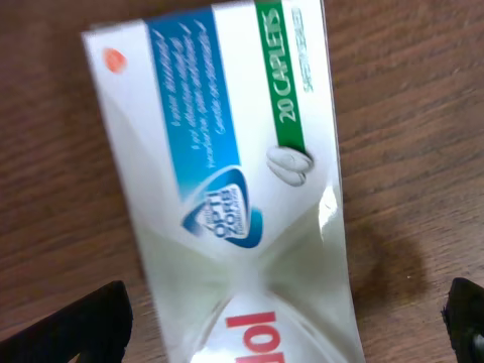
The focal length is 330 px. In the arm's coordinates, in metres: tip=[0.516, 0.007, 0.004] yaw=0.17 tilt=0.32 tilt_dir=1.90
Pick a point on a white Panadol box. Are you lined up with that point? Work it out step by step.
White Panadol box: pixel (213, 80)
Spot straight below the gripper: (288, 297)
Error right in the image: about -0.015 m
Error up in the image: about 0.058 m
Image right, in the arm's axes = (cos(yaw), sin(yaw)) = (cos(0.17), sin(0.17)) = (0.986, 0.169)
Image up, in the arm's axes = (-sin(yaw), cos(yaw)) = (-0.169, 0.986)
Move = error right * image right + error up * image up = -0.015 * (0.986, 0.169) + 0.058 * (-0.169, 0.986) = (-0.025, 0.055) m
Goal = tip + move = (0.516, 0.007) + (-0.025, 0.055) = (0.491, 0.062) m
Distance to move = sqrt((-0.025)^2 + 0.055^2) = 0.060 m
Lined up (within 0.02 m)? 0.060 >= 0.02, so no
